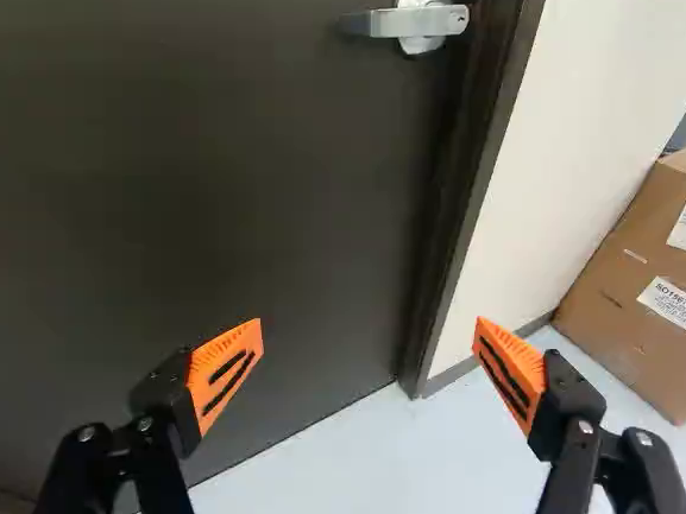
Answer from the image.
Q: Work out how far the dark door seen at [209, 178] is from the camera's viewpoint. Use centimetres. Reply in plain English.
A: The dark door seen at [209, 178] appears at a camera distance of 36.1 centimetres.
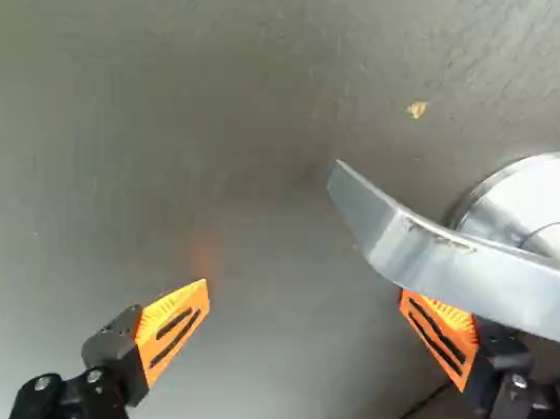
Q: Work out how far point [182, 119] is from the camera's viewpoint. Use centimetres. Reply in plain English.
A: Point [182, 119] appears at a camera distance of 14.1 centimetres.
